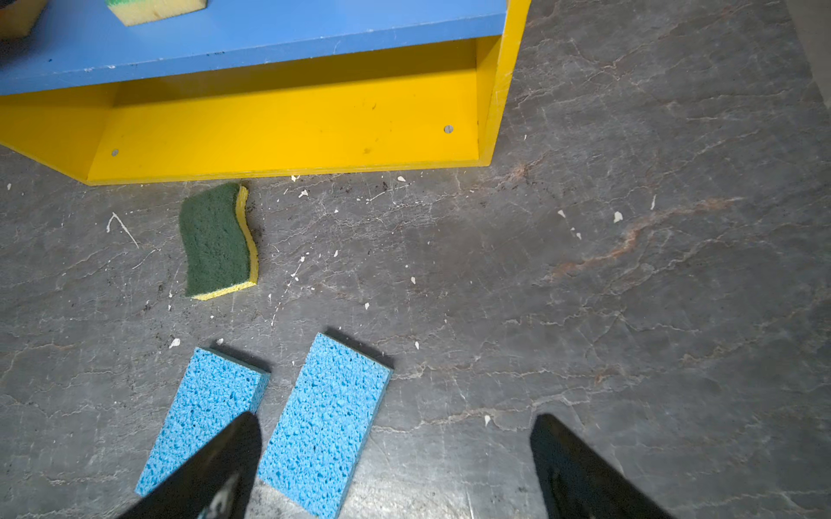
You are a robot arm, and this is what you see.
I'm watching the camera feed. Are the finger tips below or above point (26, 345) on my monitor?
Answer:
Below
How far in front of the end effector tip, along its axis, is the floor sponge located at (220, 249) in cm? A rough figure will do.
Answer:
Around 21 cm
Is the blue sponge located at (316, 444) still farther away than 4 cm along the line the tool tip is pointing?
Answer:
Yes
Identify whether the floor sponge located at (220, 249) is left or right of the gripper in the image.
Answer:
Left
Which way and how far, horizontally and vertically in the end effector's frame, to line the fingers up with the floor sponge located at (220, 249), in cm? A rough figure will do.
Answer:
19 cm to the left, 4 cm down
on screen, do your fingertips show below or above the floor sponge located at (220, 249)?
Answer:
Below
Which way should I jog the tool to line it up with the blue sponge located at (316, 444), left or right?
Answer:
Left
